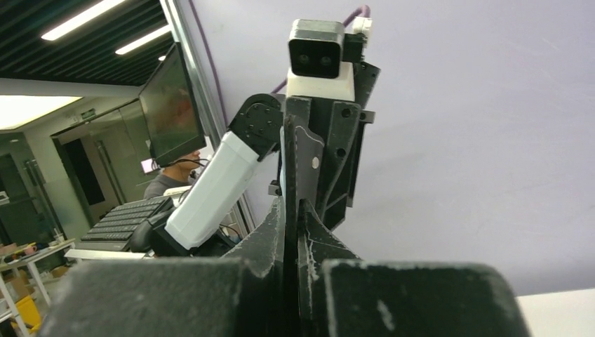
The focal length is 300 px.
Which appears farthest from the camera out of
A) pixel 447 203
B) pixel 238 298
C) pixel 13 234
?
pixel 13 234

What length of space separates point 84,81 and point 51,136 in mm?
1482

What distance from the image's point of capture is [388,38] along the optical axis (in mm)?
601

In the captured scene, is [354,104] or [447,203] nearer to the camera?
[354,104]

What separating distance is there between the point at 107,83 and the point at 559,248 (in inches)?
203.70

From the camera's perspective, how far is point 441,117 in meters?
0.606

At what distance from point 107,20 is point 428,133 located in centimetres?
343.1

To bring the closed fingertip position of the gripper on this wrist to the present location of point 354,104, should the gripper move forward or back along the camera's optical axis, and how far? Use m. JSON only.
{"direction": "forward", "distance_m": 0.087}

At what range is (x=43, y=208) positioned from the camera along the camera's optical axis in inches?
178.35

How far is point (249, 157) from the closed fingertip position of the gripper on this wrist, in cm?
22.2

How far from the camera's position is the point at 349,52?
0.240 metres

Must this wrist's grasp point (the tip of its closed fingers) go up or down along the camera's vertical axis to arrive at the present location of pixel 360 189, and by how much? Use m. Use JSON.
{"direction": "down", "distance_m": 0.029}

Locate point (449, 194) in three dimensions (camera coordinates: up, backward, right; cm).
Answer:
(-5.3, -63.5, 32.3)

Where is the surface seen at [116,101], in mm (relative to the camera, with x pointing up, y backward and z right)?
(1058, -4680, -2785)

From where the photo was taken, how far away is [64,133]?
4860 millimetres

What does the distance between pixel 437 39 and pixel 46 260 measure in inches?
198.29

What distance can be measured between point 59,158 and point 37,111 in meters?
0.797

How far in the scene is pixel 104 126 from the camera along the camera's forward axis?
4782mm

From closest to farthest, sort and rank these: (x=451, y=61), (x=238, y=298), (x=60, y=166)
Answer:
(x=238, y=298)
(x=451, y=61)
(x=60, y=166)

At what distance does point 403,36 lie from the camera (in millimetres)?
593

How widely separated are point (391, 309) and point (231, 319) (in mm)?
17

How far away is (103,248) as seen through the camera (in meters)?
0.630

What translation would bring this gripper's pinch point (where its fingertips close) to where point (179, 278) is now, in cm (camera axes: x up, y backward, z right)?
(0.5, 11.6, -1.1)

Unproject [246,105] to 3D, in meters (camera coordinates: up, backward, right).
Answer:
(0.072, -0.343, -0.056)

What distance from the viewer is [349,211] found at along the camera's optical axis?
2.318ft

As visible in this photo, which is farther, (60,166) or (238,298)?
(60,166)

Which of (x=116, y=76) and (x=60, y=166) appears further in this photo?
(x=60, y=166)
